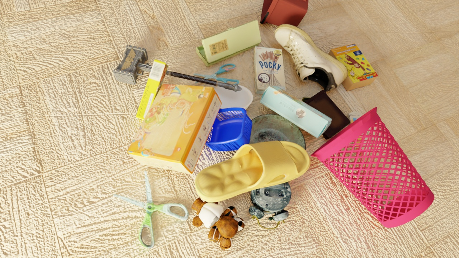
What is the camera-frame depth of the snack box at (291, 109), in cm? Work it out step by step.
Edge pixels: (263, 92), (326, 129)
Real size across the line of sight ≈ 18.3 cm
Size in pixels = √((326 − 263)² + (129 − 92)²) = 73 px
Focal length ≈ 330 px
Depth = focal length × real size ÷ size in pixels = 330 × 18.3 ÷ 73 = 82.7 cm
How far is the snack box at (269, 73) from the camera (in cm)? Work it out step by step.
Edge pixels: (258, 46), (262, 94)
Real size across the line of sight ≈ 13.5 cm
Size in pixels = √((262 − 258)² + (94 − 46)²) = 48 px
Depth = focal length × real size ÷ size in pixels = 330 × 13.5 ÷ 48 = 92.8 cm
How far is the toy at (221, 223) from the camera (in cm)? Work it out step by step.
Edge pixels: (193, 202), (236, 233)
Real size across the line of sight ≈ 11.2 cm
Size in pixels = √((236 − 193)² + (233 − 202)²) = 53 px
Depth = focal length × real size ÷ size in pixels = 330 × 11.2 ÷ 53 = 69.7 cm
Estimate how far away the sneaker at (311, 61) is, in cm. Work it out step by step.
Edge pixels: (275, 30), (339, 85)
Real size across the line of sight ≈ 23.8 cm
Size in pixels = √((339 − 275)² + (85 − 30)²) = 84 px
Depth = focal length × real size ÷ size in pixels = 330 × 23.8 ÷ 84 = 93.5 cm
